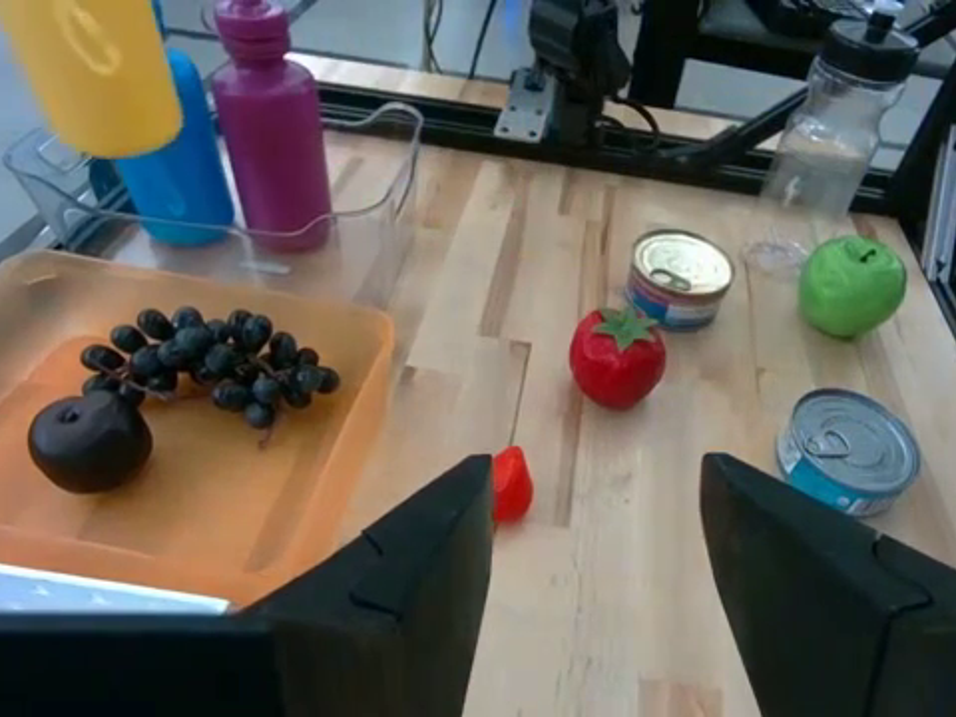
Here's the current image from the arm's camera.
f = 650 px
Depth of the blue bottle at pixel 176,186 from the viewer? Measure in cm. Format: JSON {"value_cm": 48.8}
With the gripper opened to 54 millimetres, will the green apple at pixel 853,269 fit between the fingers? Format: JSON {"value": false}
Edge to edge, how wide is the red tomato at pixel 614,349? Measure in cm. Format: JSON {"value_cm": 6.3}
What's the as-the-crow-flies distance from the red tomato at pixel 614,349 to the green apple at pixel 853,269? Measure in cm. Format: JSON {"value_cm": 22.1}
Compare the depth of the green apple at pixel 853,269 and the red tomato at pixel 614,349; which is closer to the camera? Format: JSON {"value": "red tomato"}
